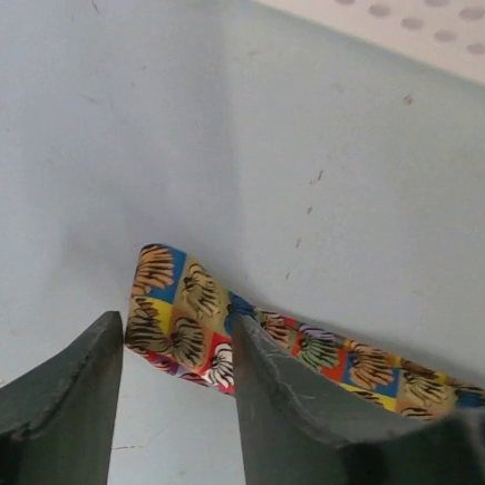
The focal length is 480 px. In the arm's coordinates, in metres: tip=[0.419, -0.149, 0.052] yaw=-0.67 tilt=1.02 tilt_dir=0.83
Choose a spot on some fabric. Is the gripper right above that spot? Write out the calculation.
Fabric: at (182, 306)
Spot straight below the gripper: (171, 325)
Offset right in the picture ≈ 0.004 m
Offset up in the picture ≈ 0.007 m
Picture right, in the arm's axes = (cos(yaw), sin(yaw)) = (cos(-0.67), sin(-0.67)) = (0.784, -0.621)
Picture up, in the arm's axes = (-sin(yaw), cos(yaw)) = (0.621, 0.784)
Move = offset right · picture right + offset up · picture up = 0.004 · (0.784, -0.621) + 0.007 · (0.621, 0.784) = (0.007, 0.003) m
Target = tip + move = (0.419, -0.149) + (0.007, 0.003) = (0.426, -0.146) m
Distance to move = √(0.007² + 0.003²) = 0.008 m
Lined up (within 0.02 m)? 0.008 < 0.02, so yes
